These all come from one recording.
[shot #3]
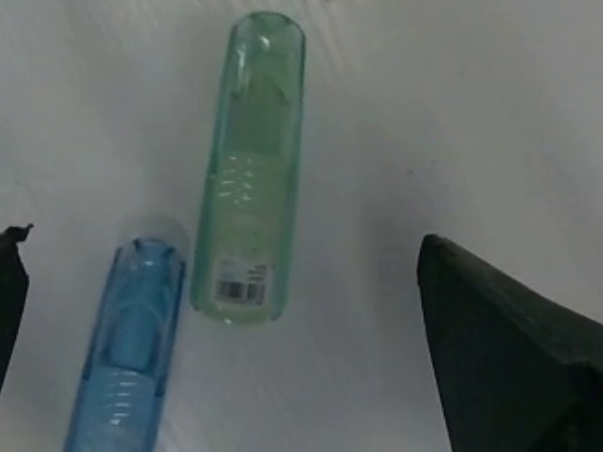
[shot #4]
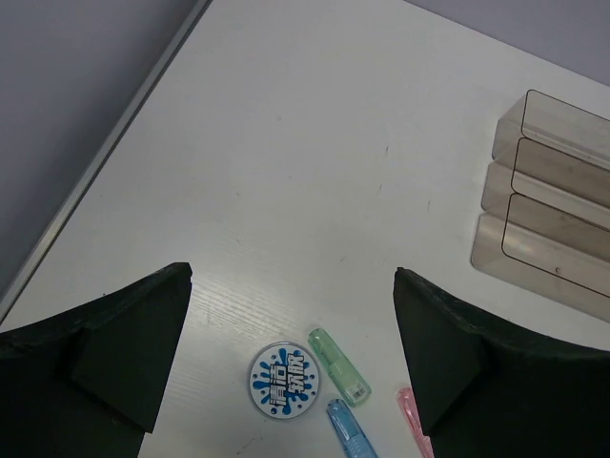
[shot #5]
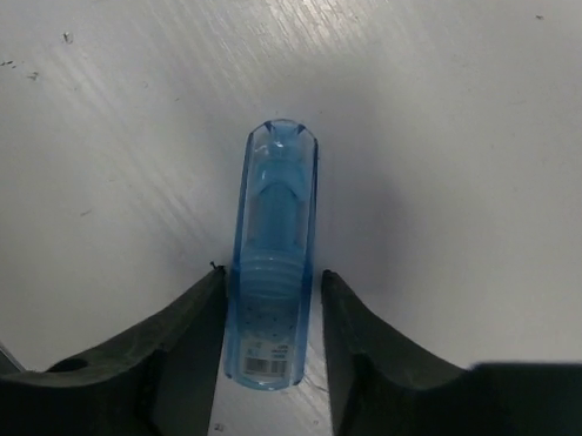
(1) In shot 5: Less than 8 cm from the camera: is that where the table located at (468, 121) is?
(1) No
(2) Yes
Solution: 1
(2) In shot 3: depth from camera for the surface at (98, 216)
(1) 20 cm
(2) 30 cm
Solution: 1
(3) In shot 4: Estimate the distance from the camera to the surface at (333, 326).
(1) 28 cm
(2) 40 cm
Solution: 2
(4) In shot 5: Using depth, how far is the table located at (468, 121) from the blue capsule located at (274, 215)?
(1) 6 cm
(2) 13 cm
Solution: 1
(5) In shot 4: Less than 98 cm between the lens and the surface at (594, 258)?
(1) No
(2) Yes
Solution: 2
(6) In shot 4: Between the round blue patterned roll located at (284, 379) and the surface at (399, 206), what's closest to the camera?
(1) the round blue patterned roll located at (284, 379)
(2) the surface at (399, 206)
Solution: 1
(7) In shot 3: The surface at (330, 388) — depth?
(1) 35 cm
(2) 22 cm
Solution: 2
